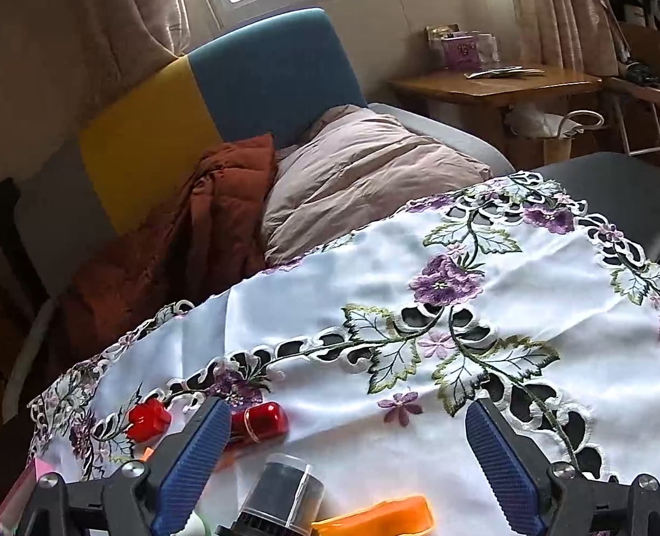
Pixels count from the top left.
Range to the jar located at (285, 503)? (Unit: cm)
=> 14.6
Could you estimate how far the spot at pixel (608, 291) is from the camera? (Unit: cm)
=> 20.8
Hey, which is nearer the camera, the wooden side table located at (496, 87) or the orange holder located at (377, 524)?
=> orange holder
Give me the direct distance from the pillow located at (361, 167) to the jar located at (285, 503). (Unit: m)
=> 0.446
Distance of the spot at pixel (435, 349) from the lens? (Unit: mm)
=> 235
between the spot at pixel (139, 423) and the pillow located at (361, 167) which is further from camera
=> pillow located at (361, 167)
